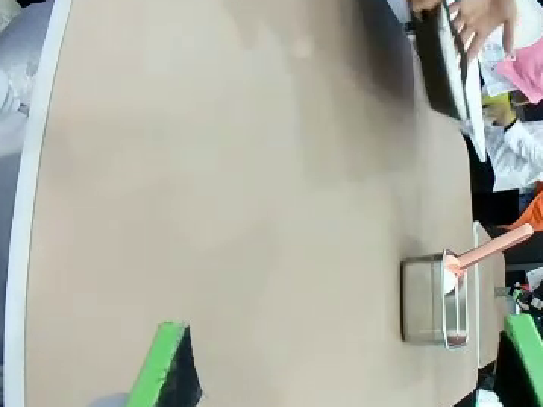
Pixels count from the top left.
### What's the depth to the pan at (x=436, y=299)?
Maybe 62.0 centimeters.

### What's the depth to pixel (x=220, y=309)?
Maybe 31.9 centimeters.

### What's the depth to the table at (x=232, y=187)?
Maybe 34.4 centimeters.

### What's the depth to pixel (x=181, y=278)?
Maybe 29.1 centimeters.

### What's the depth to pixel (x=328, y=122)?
Maybe 49.0 centimeters.

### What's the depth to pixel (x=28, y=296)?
Maybe 20.2 centimeters.

